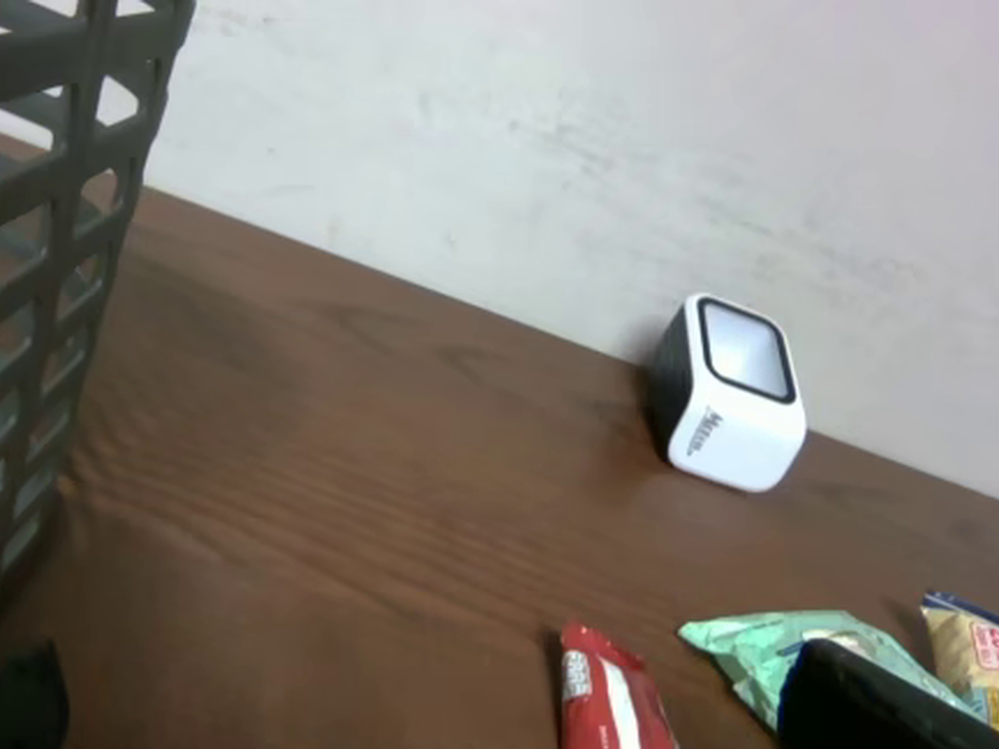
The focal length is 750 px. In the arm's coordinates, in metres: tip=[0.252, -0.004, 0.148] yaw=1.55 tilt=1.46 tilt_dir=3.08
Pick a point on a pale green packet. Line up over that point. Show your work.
Pale green packet: at (755, 643)
Spot straight below the gripper: below the picture
Error right in the picture ≈ 0.225 m
Error up in the picture ≈ 0.182 m
Picture right, in the arm's axes = (cos(yaw), sin(yaw)) = (cos(1.55), sin(1.55)) = (0.021, 1.000)
Picture up, in the arm's axes = (-sin(yaw), cos(yaw)) = (-1.000, 0.021)
Move = error right * picture right + error up * picture up = 0.225 * (0.021, 1.000) + 0.182 * (-1.000, 0.021) = (-0.177, 0.229) m
New position = tip + move = (0.252, -0.004) + (-0.177, 0.229) = (0.075, 0.225) m
Length of the move = sqrt((-0.177)^2 + 0.229^2) = 0.289 m
Lined up to begin with (within 0.02 m)? 0.289 >= 0.02, so no
